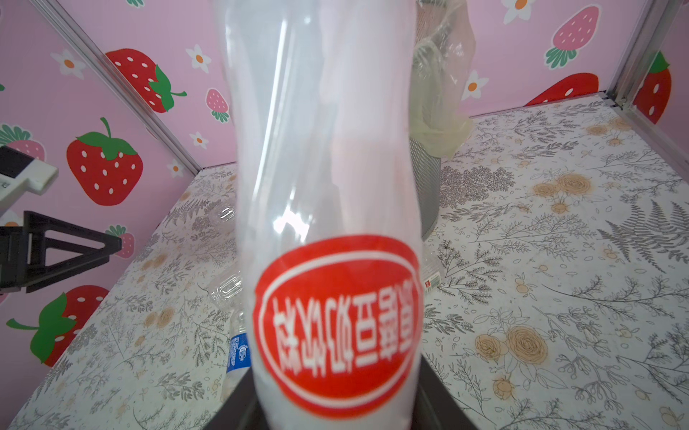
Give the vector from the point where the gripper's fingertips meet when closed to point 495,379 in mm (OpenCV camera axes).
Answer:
(176, 130, 179)

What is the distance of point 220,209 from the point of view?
67.4cm

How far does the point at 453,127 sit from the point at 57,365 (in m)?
0.849

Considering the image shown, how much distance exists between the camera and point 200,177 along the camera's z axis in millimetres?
839

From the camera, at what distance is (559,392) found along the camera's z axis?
0.824 feet

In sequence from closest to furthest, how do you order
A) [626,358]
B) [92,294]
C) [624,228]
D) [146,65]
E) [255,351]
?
[255,351] < [626,358] < [624,228] < [92,294] < [146,65]

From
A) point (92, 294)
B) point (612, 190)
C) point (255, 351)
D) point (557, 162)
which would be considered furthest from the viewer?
point (92, 294)

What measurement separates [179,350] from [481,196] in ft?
1.957

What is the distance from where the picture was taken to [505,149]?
0.480 meters

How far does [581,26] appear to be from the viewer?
1.493ft

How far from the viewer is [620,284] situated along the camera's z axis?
0.291m

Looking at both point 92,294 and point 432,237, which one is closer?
point 432,237

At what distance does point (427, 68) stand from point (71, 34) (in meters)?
0.906

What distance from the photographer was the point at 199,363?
0.402 m

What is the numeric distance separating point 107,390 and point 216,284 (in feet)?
0.758

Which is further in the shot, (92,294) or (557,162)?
(92,294)

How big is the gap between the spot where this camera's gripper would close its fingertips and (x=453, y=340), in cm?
28.0

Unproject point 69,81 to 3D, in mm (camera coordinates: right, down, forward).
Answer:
(-689, -306, 612)

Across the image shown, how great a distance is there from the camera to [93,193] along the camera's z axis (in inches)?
25.08

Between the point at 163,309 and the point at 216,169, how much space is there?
0.470 meters

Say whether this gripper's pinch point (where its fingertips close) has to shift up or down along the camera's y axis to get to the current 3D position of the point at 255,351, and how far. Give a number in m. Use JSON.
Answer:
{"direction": "up", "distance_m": 0.020}

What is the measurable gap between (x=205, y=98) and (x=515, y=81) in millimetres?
807

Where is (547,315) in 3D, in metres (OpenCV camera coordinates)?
(0.253, 0.121, 0.294)

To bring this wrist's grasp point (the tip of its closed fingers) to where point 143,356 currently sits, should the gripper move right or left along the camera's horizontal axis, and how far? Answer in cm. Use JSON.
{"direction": "left", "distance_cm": 36.4}

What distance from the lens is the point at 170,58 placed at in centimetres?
64.0

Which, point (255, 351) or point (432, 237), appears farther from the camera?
point (432, 237)

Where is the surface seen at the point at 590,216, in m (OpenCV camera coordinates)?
(0.363, 0.009, 0.351)
